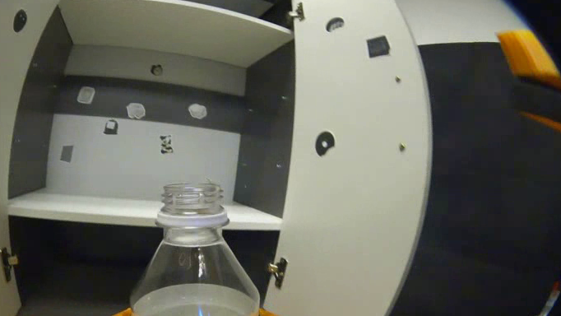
Please tell me the depth of the spot at pixel <39, 202> as seen from the camera. A rough figure will do. Say it as you would aloud. -> twenty-seven centimetres
how far away is the spot at pixel <187, 132> from the camera in this shot
A rough figure will do. Say it as you would aloud. -> sixty-three centimetres
Distance from the spot at pixel <2, 262> to the spot at pixel <127, 38>? A rough figure will do. Say it as you would aloud. -> fifty-nine centimetres
What is the Euclidean distance between the spot at pixel <39, 202> and the spot at pixel <201, 276>? A rough figure will do. Say it as you would aloud. -> thirty-seven centimetres
If you measured from the camera, would the spot at pixel <127, 38> or the spot at pixel <201, 276> be closer? -> the spot at pixel <201, 276>
